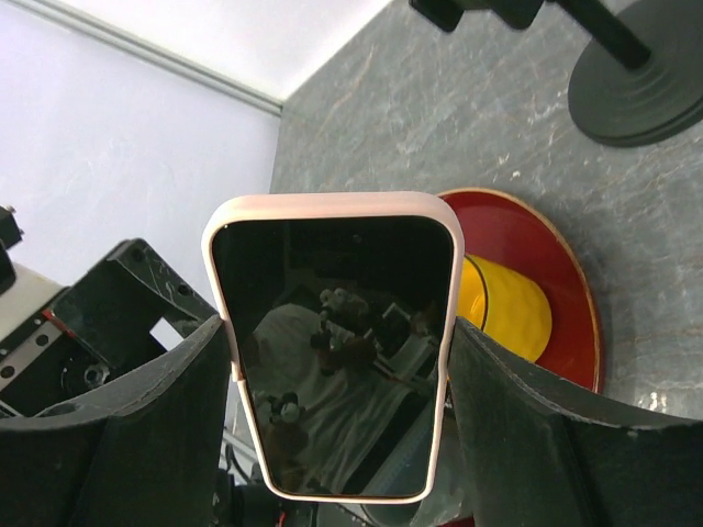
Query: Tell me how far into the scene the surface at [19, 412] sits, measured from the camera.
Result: about 0.212 meters
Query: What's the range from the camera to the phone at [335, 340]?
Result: about 0.143 meters
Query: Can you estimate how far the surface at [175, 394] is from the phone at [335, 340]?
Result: about 0.061 meters
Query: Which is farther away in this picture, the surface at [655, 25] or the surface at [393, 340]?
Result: the surface at [655, 25]
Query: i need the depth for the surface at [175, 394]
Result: about 0.092 meters
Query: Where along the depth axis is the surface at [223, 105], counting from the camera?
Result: about 0.952 meters
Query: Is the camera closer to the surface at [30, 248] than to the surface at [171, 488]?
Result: no
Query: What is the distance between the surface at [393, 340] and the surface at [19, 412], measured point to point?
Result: about 0.199 meters
